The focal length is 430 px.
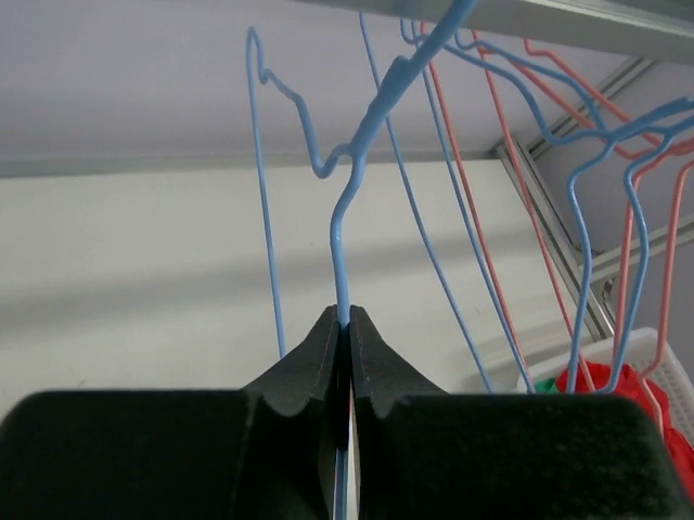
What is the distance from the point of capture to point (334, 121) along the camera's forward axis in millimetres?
646

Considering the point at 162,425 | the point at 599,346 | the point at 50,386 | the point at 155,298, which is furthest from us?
the point at 599,346

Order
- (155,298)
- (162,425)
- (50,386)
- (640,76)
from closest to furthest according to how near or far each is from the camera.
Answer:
(162,425), (50,386), (155,298), (640,76)

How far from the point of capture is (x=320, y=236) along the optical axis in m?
0.630

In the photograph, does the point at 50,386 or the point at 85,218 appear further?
the point at 85,218

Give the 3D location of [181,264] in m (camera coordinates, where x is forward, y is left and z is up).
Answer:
(0.531, 0.210, 0.002)

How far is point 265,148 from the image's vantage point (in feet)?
2.126

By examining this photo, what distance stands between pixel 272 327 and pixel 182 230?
173 millimetres

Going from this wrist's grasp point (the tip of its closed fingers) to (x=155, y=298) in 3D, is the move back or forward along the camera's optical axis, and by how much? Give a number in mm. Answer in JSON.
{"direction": "forward", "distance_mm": 353}

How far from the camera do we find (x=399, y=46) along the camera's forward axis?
1.791 ft

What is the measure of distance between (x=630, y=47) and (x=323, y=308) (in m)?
0.472

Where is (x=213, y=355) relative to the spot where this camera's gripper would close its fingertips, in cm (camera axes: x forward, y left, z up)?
(35.3, 16.0, -8.8)

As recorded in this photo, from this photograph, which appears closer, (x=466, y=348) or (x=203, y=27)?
(x=203, y=27)

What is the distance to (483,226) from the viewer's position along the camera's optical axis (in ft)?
2.555

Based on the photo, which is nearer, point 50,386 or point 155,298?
point 50,386

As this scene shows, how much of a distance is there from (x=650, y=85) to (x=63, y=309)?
0.958 metres

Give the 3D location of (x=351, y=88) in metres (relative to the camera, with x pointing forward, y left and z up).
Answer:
(0.590, -0.003, 0.249)

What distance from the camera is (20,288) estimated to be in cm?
45.2

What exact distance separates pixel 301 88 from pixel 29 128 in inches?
12.64

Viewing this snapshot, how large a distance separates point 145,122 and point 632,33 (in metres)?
0.526

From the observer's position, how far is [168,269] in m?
0.523

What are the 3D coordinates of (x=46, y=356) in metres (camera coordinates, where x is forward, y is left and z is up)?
(0.437, 0.315, -0.094)

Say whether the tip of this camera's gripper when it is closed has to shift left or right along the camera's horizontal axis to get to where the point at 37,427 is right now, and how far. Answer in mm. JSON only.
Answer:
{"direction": "left", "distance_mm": 22}

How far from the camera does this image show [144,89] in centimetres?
48.0

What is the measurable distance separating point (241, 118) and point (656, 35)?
50.8 centimetres

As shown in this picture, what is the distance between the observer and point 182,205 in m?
0.564

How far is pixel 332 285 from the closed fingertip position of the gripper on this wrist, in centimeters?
45.5
